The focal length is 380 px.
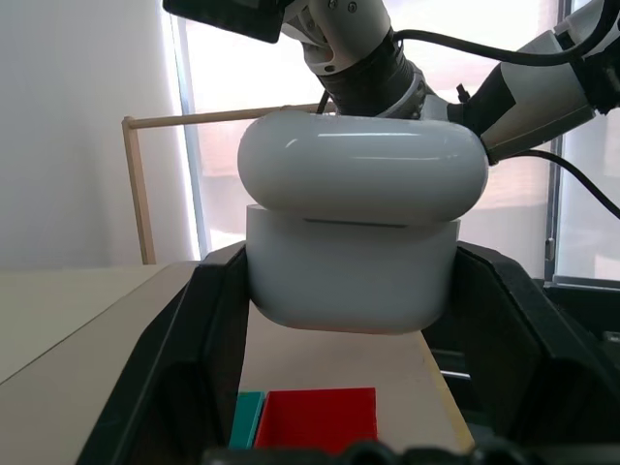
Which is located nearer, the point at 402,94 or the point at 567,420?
the point at 567,420

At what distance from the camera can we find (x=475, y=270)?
8.1cm

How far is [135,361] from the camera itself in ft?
0.206

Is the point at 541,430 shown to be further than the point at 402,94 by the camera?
No

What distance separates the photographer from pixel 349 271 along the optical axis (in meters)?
0.086

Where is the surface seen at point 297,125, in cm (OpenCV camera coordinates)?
(-0.3, -2.2, 7.5)

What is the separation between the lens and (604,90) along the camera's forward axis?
0.810 feet

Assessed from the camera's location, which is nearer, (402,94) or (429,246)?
(429,246)

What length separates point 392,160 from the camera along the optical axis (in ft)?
0.238

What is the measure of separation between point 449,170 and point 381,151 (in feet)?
0.044

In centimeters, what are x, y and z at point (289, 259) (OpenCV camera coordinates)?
(-0.5, 0.6, 8.6)

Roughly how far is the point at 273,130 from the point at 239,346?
0.048m

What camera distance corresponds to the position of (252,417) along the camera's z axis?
0.824 ft

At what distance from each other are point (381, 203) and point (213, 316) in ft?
0.126

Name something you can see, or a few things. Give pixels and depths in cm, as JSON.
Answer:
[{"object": "case", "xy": [359, 195], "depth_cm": 7.5}]

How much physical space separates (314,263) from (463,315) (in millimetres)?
36

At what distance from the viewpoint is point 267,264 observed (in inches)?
3.45

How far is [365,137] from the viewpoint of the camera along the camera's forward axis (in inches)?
2.92
